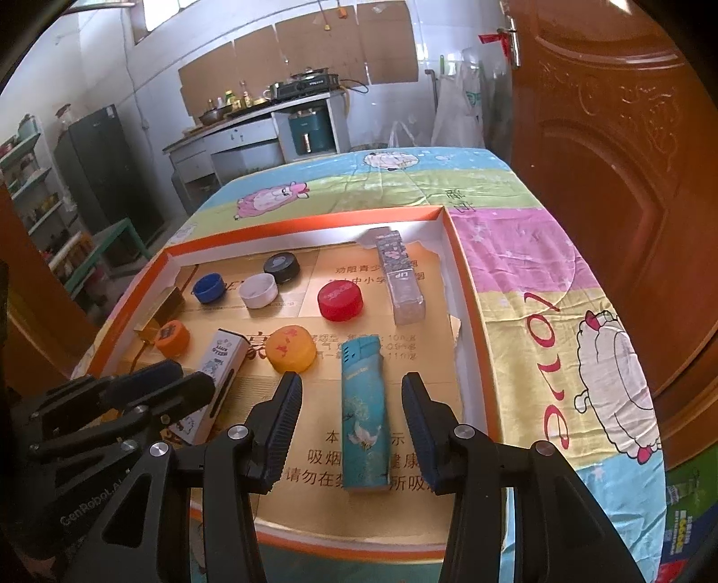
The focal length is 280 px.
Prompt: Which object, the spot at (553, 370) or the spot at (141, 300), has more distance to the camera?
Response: I'd go with the spot at (141, 300).

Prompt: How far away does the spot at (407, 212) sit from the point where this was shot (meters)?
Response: Approximately 0.213 m.

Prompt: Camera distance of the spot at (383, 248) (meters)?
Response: The depth is 0.198 m.

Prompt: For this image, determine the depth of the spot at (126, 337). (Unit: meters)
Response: 0.202 m, roughly.

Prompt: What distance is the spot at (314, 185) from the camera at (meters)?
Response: Close to 0.371 m.

